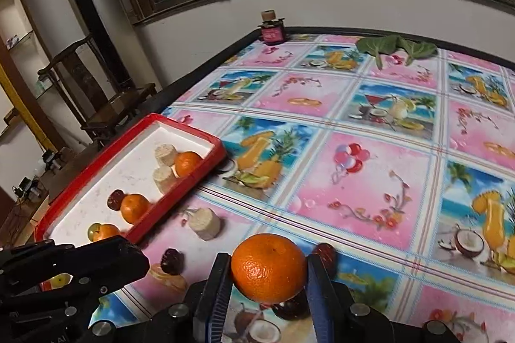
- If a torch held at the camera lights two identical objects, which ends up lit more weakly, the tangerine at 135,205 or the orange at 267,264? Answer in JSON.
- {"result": "the tangerine"}
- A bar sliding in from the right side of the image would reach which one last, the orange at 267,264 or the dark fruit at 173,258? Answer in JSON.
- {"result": "the dark fruit"}
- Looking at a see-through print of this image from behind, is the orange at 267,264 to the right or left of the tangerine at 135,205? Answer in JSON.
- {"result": "left"}
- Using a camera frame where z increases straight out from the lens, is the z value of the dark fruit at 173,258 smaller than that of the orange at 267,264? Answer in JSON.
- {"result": "no"}
